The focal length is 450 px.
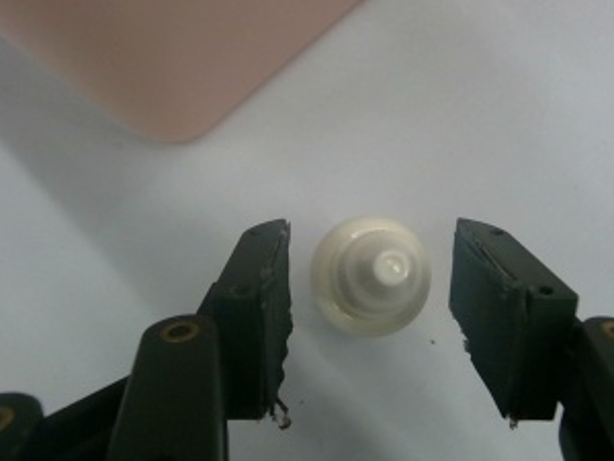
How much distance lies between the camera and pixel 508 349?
7.4 centimetres

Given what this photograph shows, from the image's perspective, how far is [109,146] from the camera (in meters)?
0.171

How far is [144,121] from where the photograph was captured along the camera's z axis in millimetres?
142

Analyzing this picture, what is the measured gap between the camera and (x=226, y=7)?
0.115 meters

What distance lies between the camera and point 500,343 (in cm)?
7.7

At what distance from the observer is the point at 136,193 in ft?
0.552

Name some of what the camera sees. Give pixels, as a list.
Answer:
- nozzle cap (371,275)

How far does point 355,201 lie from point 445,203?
0.033 metres

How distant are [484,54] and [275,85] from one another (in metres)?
0.082

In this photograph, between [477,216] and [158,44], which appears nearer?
[158,44]

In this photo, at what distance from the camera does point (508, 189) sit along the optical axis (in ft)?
0.529

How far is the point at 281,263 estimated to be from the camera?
3.55 inches

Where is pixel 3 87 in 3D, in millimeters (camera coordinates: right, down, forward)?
(-116, -55, 176)

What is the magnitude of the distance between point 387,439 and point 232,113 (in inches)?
5.15

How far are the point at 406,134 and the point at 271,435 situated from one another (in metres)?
0.119

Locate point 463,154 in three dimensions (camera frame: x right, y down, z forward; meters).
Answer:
(0.059, -0.028, 0.164)

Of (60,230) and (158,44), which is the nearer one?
(158,44)

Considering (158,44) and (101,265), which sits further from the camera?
(101,265)
